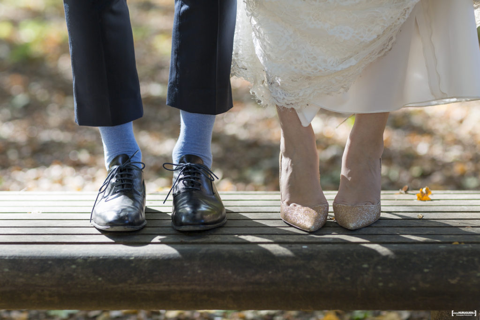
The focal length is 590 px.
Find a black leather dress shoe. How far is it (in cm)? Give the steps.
Location: (121, 197)
Edges: (114, 230), (132, 155)
Size in pixels = sqrt((132 - 114)**2 + (230 - 155)**2) = 77 px
Physical size ~ 15.2 cm
Depth = focal length * physical size / size in pixels = 590 * 15.2 / 77 = 116.5 cm
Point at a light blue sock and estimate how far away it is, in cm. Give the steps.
Location: (195, 137)
Edges: (192, 154), (198, 113)
Size in pixels = sqrt((198 - 192)**2 + (154 - 113)**2) = 41 px
Physical size ~ 8.7 cm
Depth = focal length * physical size / size in pixels = 590 * 8.7 / 41 = 125.2 cm
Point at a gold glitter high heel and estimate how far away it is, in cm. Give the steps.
Location: (302, 213)
Edges: (280, 193), (320, 227)
Size in pixels = sqrt((320 - 280)**2 + (227 - 193)**2) = 52 px
Physical size ~ 10.4 cm
Depth = focal length * physical size / size in pixels = 590 * 10.4 / 52 = 118.0 cm
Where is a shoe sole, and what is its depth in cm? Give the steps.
Location: (198, 226)
Edges: (172, 227), (224, 223)
Size in pixels = sqrt((224 - 172)**2 + (227 - 223)**2) = 52 px
Physical size ~ 9.9 cm
Depth = focal length * physical size / size in pixels = 590 * 9.9 / 52 = 112.3 cm
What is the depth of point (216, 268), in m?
1.041
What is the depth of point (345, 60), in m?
1.137
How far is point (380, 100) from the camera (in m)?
1.154
